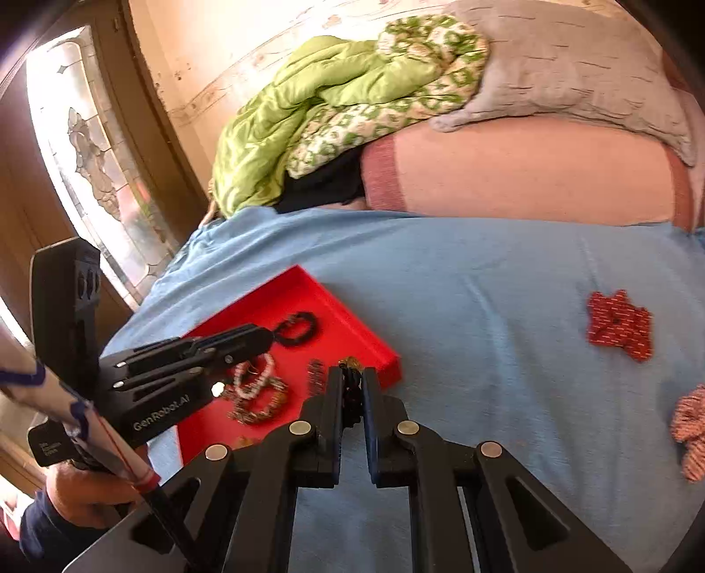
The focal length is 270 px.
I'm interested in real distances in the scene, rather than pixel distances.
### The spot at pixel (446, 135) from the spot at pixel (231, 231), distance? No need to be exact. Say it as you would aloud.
Five hundred sixty-one millimetres.

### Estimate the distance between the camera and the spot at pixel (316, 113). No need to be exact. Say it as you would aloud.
Five hundred thirty-eight millimetres.

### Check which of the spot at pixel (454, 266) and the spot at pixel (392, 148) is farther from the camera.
The spot at pixel (392, 148).

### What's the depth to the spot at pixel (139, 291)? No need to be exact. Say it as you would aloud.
Eight hundred fifty-one millimetres.

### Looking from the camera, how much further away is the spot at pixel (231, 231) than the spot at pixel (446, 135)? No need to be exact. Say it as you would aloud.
Two hundred forty-two millimetres.

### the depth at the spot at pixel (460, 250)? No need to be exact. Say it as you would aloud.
Three hundred sixty-eight millimetres.

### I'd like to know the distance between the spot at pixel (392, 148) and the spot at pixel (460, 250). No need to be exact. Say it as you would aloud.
Two hundred sixty-three millimetres.

